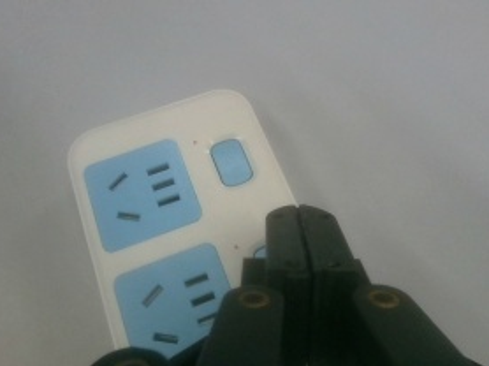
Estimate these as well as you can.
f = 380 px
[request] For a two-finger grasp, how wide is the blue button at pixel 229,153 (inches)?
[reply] 0.5 in.
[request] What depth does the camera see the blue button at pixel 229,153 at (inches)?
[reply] 5.5 in.
